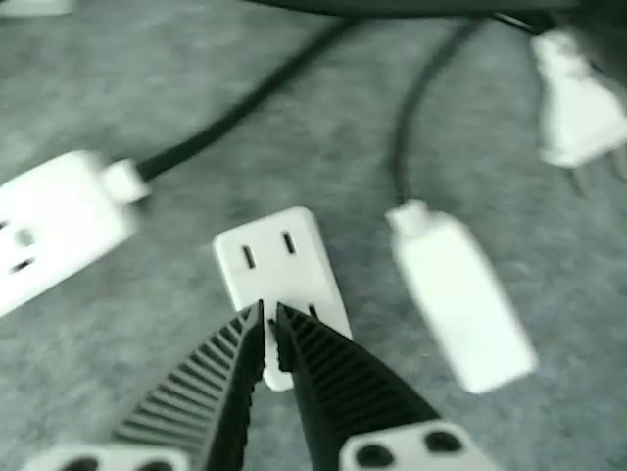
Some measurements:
Query: How wide must the gripper open to fit around the plug at pixel (456, 289), in cm? Spell it out.
Result: two centimetres
Query: Tell me the actual length of the plug at pixel (456, 289). Use cm. Spell it out.
Result: six centimetres
